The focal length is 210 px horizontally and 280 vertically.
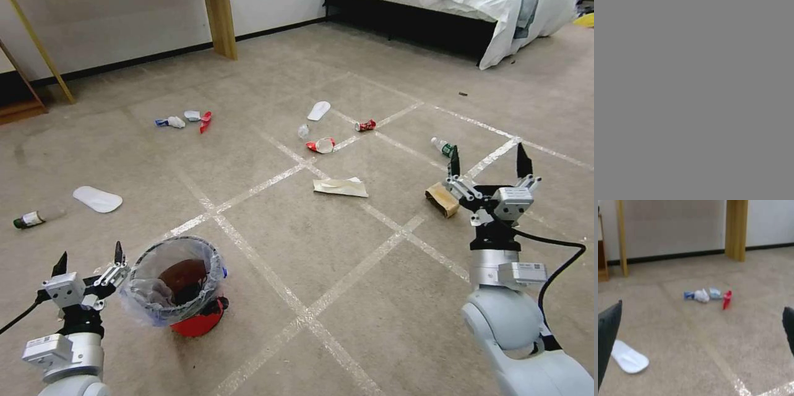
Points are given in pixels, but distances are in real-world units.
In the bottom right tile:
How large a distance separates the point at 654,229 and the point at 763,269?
1.262 meters

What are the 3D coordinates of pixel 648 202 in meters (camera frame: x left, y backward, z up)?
(0.531, -2.339, 0.806)

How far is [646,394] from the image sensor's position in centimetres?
72.5

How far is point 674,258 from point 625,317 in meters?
1.422

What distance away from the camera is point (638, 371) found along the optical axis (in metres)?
0.818

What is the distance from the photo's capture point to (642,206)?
2317 mm

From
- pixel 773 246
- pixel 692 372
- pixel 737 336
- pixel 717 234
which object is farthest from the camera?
pixel 773 246

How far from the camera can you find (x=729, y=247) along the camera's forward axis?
263.5cm

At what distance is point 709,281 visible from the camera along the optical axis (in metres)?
1.840

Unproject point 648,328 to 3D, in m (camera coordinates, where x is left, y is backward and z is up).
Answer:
(0.261, -1.130, -0.124)

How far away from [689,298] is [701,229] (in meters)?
1.353

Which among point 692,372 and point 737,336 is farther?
point 737,336

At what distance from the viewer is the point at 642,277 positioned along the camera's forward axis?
6.300 feet

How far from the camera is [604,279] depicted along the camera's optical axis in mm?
1805

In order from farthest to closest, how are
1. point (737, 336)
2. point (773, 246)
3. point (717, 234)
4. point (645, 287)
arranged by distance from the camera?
point (773, 246) → point (717, 234) → point (645, 287) → point (737, 336)

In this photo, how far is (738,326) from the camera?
1.151 metres

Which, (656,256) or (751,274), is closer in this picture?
(751,274)

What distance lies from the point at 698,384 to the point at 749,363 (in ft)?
0.800

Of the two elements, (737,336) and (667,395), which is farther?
(737,336)

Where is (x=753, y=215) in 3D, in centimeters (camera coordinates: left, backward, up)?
(-77.6, -287.7, 84.3)

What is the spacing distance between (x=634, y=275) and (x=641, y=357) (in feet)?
3.892

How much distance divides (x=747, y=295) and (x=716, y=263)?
2.846ft

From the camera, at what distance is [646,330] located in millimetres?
1112
